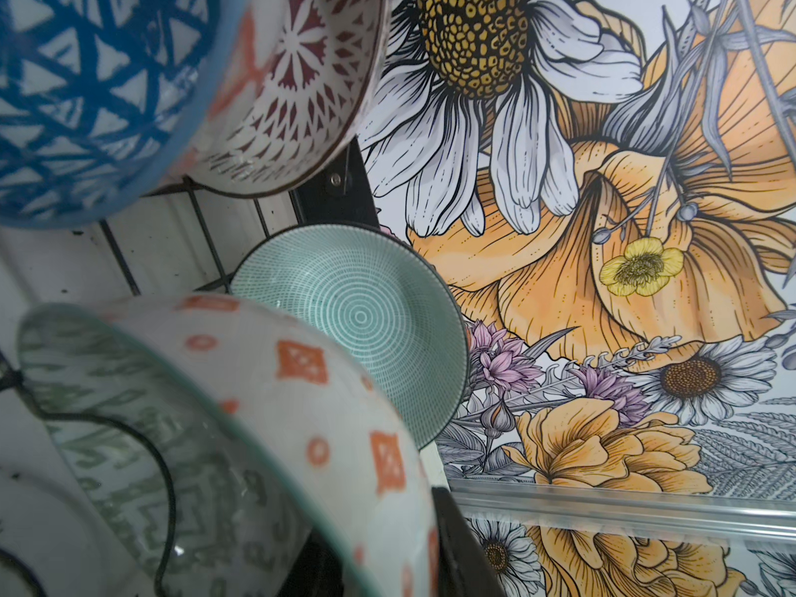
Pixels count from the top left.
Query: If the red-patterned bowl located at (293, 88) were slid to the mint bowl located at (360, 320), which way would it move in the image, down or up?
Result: Down.
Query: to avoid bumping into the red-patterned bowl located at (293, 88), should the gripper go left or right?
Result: Right.
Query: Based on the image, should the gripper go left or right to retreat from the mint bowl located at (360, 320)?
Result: Right.
